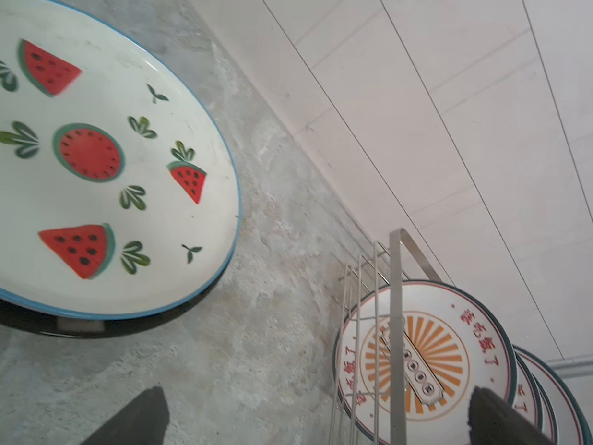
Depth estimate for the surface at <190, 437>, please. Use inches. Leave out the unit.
9.2
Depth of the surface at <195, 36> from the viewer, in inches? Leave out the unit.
15.8
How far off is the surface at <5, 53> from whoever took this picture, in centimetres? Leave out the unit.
20.3
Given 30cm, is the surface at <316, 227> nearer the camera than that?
no
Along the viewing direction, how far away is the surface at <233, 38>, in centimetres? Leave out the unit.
46.2
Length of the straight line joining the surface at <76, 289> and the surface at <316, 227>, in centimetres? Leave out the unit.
31.6
